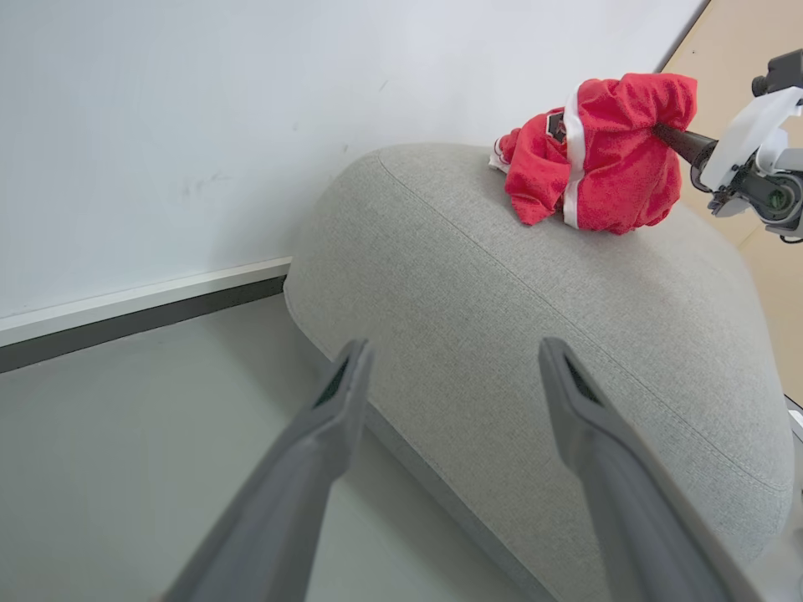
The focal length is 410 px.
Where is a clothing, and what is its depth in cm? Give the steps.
Location: (588, 164)
Edge pixels: (583, 228), (599, 79)
Apparent size = √((599 - 583)² + (228 - 79)²) = 150 px
Actual size ≈ 14.0 cm
Depth = focal length × actual size / apparent size = 410 × 14.0 / 150 = 38.3 cm
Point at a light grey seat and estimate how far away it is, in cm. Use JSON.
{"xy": [424, 274], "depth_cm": 38.4}
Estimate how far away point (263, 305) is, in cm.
64.3
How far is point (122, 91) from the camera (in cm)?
33.2
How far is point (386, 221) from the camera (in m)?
0.40
